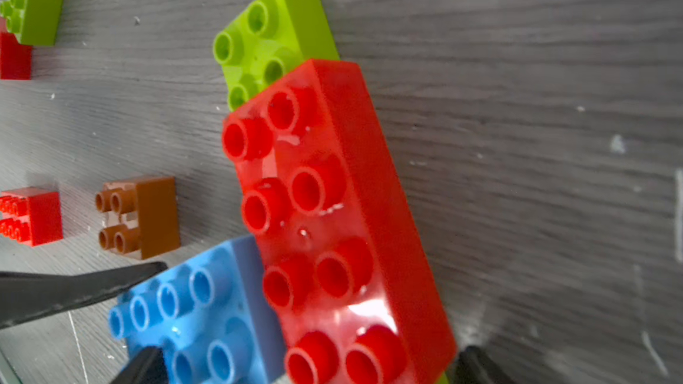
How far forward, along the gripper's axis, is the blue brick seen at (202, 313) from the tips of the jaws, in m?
Looks like 0.008 meters.
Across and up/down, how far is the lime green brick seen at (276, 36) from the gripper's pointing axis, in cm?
It's 1.2 centimeters left and 6.4 centimeters up.
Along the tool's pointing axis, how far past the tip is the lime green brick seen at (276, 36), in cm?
The lime green brick seen at (276, 36): 4.2 centimeters.
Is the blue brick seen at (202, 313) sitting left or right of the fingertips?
Left, no doubt.
